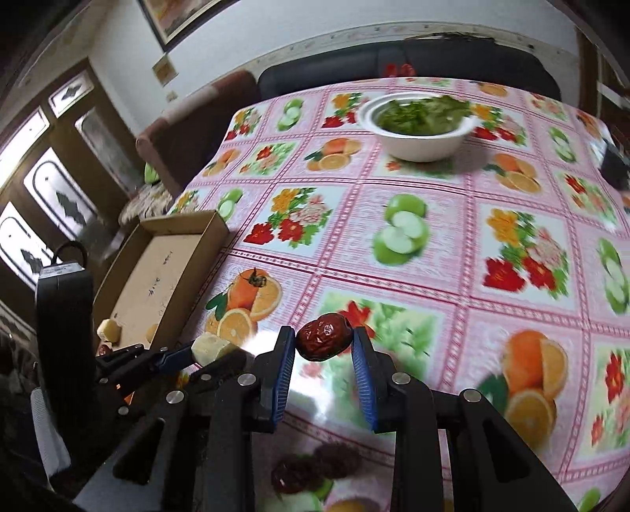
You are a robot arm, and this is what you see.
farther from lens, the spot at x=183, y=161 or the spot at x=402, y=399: the spot at x=183, y=161
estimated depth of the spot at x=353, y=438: 13.0 cm
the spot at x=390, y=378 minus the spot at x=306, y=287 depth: -13.2 cm
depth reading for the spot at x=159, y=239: 33.5 cm
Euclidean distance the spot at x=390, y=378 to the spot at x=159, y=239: 40.0 cm
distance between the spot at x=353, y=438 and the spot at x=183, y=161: 147.9 cm
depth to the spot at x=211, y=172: 41.3 cm
